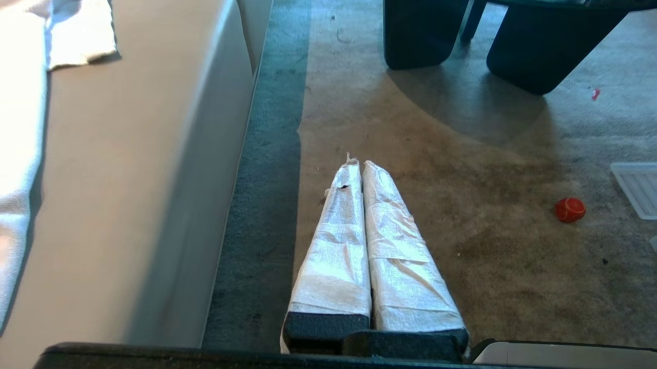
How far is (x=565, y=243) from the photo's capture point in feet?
2.743

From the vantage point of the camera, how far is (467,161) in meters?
0.982

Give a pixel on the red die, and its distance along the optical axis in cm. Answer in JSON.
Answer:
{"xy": [569, 209], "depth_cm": 84.0}

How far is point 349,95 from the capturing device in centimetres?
114.2

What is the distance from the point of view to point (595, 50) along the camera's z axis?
1.302 metres

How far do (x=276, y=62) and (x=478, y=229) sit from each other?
0.911m

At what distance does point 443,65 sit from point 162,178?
1.135 m

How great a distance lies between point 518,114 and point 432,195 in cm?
46.8

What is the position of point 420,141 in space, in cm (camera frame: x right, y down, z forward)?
(28.2, -15.4, 102.5)

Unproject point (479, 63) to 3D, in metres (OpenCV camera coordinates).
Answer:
(0.564, -0.479, 1.240)

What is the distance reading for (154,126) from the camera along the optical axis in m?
0.454

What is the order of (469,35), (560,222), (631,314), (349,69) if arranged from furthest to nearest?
(469,35)
(349,69)
(560,222)
(631,314)

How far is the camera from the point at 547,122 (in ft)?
3.515

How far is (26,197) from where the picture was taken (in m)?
0.370

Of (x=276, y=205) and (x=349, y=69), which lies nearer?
(x=276, y=205)

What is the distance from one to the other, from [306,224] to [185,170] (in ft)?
1.481

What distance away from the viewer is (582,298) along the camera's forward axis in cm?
76.1

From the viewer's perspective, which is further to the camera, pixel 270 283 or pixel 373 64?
pixel 373 64
